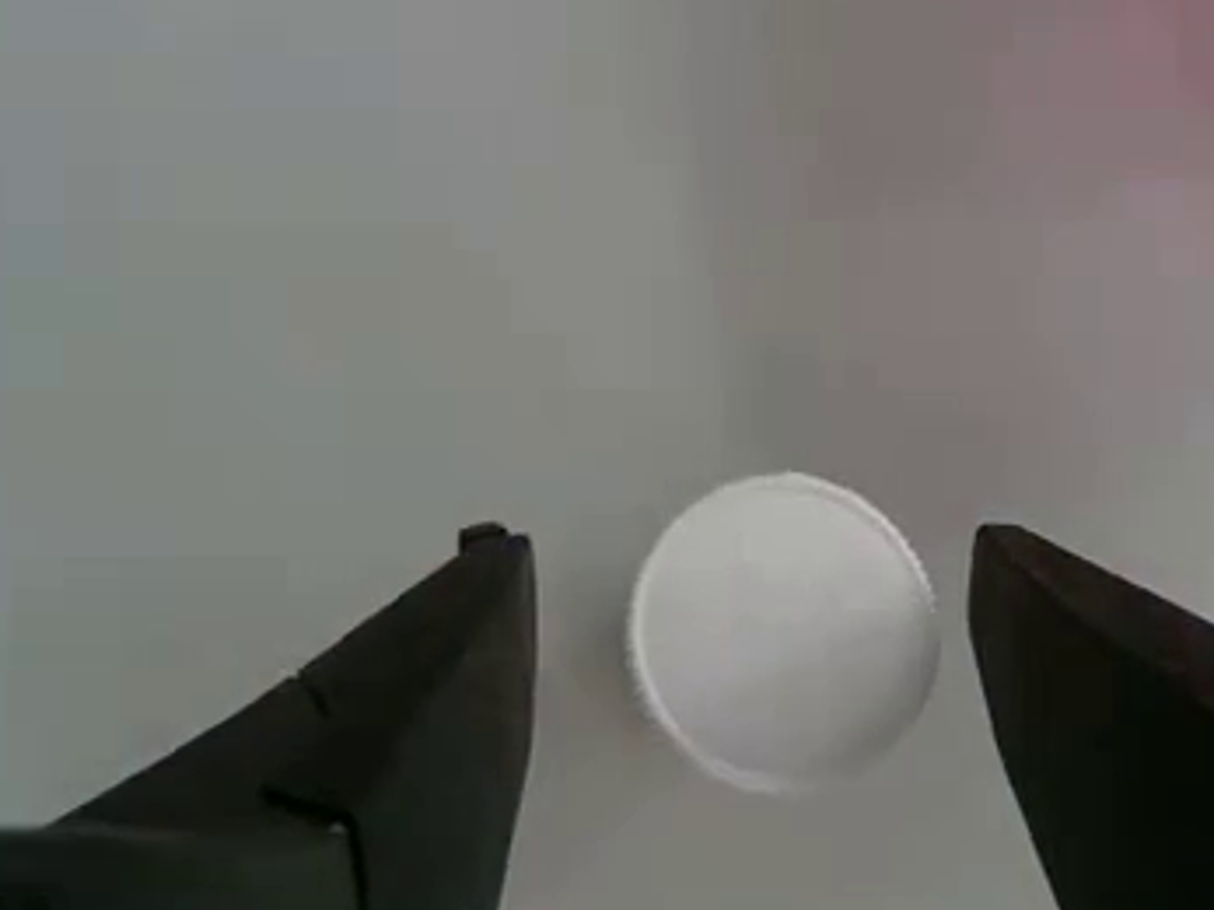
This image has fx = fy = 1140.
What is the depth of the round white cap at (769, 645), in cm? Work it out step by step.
True size ≈ 2.6 cm
Edge pixels: (672, 742), (890, 525)
Apparent size = √((890 - 672)² + (742 - 525)²) = 308 px
Distance = focal length × true size / apparent size = 1140 × 2.6 / 308 = 9.6 cm
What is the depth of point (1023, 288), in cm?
16.6
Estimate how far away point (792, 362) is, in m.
0.161
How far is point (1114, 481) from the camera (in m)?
0.159
